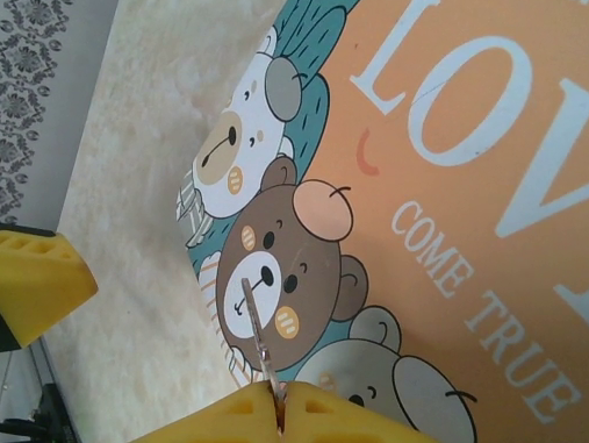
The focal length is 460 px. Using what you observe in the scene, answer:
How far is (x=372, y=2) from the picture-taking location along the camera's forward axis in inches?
4.43

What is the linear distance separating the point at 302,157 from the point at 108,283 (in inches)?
13.26

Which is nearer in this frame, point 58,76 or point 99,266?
point 99,266

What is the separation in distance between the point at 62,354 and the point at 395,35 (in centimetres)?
48.9

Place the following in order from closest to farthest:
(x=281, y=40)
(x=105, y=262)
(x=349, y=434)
(x=349, y=434)
(x=281, y=40)
(x=105, y=262)

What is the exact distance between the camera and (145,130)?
1.320 ft

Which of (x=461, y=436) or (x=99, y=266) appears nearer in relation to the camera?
(x=461, y=436)

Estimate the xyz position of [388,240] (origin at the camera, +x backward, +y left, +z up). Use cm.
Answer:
(-9.6, -1.9, -0.4)

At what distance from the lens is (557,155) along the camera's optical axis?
0.244 feet

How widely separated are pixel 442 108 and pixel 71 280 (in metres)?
0.168

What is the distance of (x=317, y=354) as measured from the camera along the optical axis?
0.104m

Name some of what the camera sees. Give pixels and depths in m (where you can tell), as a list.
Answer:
- key (256,330)
- tin lid (483,185): 0.083 m

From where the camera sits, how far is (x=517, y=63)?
82mm

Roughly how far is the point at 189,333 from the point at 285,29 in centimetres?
20.5

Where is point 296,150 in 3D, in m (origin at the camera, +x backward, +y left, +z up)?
(-0.124, -0.001, 0.019)

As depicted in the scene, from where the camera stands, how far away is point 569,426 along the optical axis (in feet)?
0.216

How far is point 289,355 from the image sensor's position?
111 mm

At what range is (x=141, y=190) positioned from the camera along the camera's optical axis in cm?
38.5
